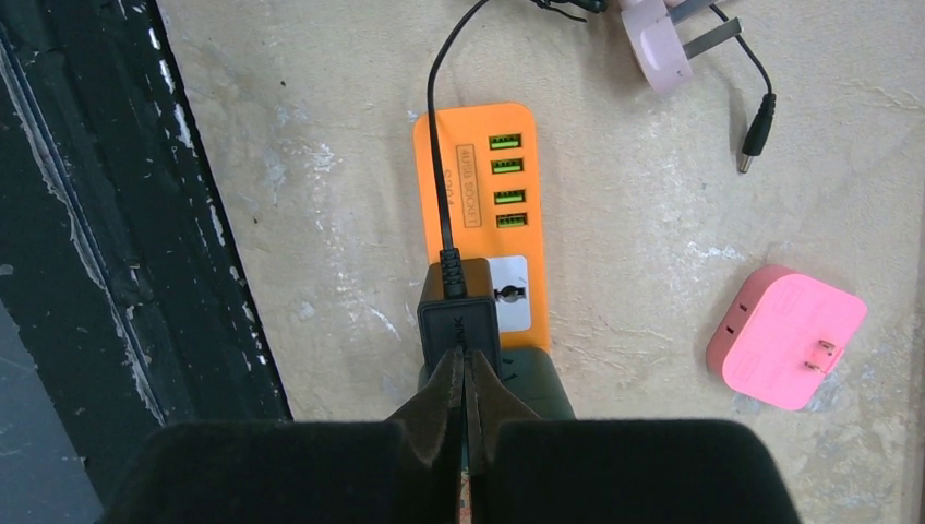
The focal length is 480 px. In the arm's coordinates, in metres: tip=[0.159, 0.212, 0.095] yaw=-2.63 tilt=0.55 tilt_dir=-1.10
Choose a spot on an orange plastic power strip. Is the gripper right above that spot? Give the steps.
Orange plastic power strip: at (487, 131)
Where the gripper would land: (461, 275)
Offset right in the image ≈ 0.010 m
Offset up in the image ≈ 0.068 m
Image right, in the arm's axes = (cos(yaw), sin(yaw)) = (cos(-2.63), sin(-2.63)) = (-0.872, -0.490)
Image up, in the arm's axes = (-sin(yaw), cos(yaw)) = (0.490, -0.872)
Move = offset right × image right + offset up × image up = 0.010 × (-0.872, -0.490) + 0.068 × (0.490, -0.872) = (0.025, -0.064) m
Goal = tip + move = (0.159, 0.212) + (0.025, -0.064) = (0.184, 0.148) m
Distance to move = √(0.025² + (-0.064)²) = 0.069 m
Lined up (within 0.02 m)? 0.069 ≥ 0.02, so no
